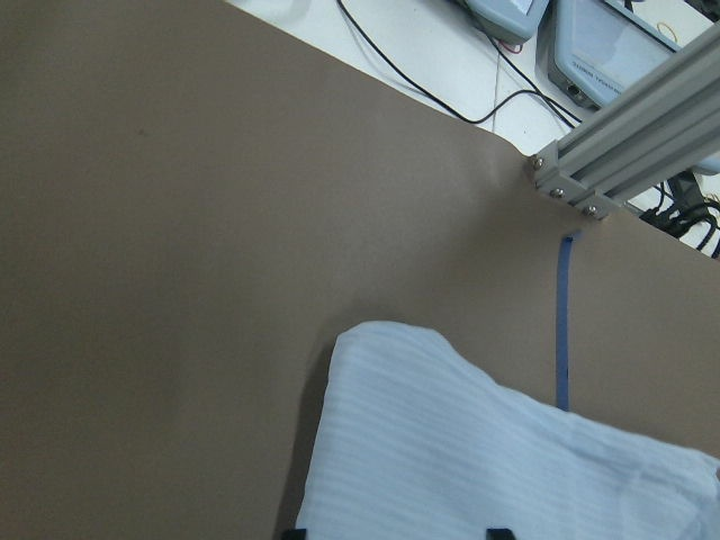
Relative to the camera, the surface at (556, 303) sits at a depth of 13.9 inches.
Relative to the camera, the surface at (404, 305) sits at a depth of 11.7 inches.
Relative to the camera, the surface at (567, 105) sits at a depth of 25.3 inches.
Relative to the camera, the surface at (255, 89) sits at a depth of 12.1 inches.
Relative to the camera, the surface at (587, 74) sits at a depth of 25.3 inches.
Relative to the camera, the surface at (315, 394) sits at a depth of 10.1 inches.
